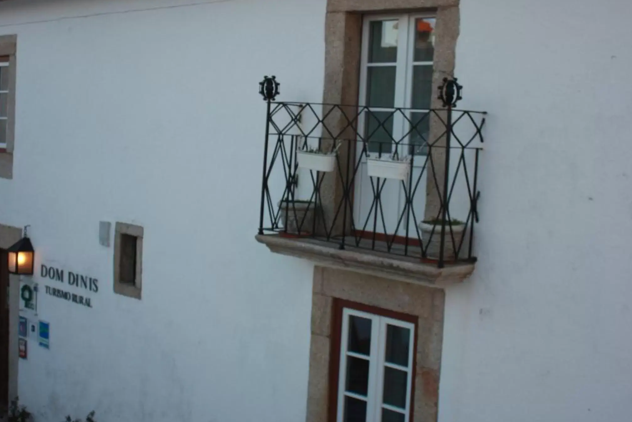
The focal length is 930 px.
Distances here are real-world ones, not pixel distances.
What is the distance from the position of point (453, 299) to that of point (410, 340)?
49 cm

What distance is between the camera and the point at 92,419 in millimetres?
8852

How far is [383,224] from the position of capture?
6.24 metres

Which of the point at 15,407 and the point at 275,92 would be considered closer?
the point at 275,92

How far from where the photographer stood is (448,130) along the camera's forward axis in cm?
551

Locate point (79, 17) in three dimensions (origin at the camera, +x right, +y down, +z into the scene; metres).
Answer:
(-2.27, -1.86, 8.85)

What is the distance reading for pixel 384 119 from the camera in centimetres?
646

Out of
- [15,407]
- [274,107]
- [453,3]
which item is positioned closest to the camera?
[453,3]

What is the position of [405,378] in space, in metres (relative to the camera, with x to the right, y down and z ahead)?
(0.60, 1.12, 6.28)

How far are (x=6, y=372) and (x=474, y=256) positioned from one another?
6582 mm

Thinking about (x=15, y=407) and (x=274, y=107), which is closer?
(x=274, y=107)

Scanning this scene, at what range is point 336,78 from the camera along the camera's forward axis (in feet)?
21.4

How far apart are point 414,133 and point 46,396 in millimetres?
5236

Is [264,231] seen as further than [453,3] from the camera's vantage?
Yes

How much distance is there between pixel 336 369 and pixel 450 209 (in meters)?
1.48

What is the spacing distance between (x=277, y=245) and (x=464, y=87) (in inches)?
65.8

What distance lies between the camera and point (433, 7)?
6057 millimetres

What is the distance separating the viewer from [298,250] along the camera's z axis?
6.31 meters

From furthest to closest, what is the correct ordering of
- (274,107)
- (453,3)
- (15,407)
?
1. (15,407)
2. (274,107)
3. (453,3)

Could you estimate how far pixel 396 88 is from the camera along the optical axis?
20.8 feet

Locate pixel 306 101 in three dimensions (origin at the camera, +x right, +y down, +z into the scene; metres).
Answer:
(-0.07, -0.80, 6.76)

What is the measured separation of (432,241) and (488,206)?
1.35 feet

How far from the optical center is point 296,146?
22.5 ft
